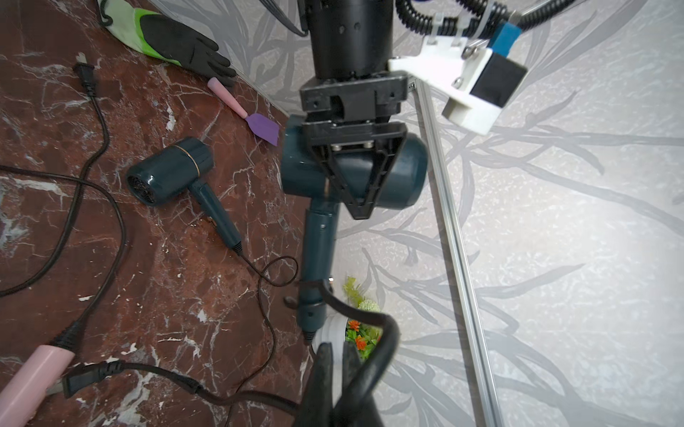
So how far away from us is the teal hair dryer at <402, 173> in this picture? Estimated at 188 mm.
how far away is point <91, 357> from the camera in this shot Around 301 mm.
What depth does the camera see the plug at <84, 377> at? Close to 292 mm.
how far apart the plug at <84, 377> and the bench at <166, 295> Looks like 118 mm.
